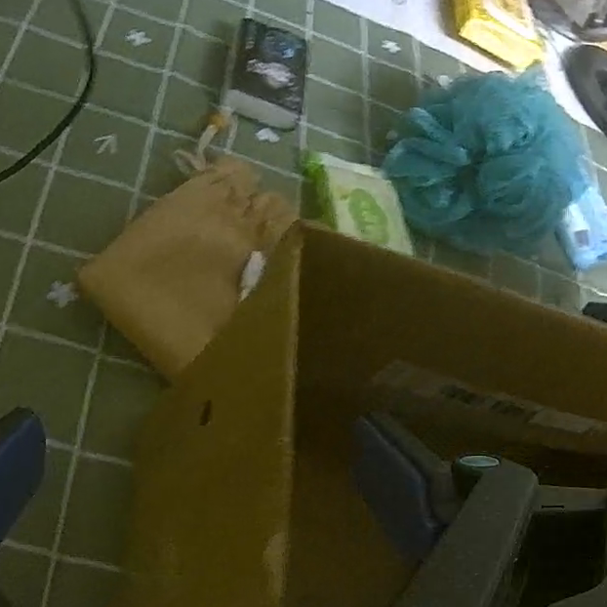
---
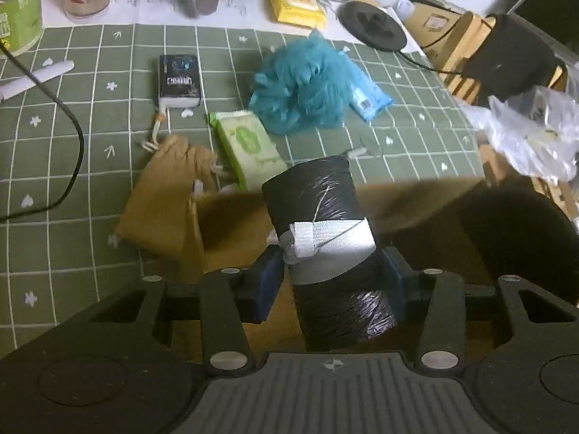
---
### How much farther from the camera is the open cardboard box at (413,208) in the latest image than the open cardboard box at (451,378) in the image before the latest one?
6.1 cm

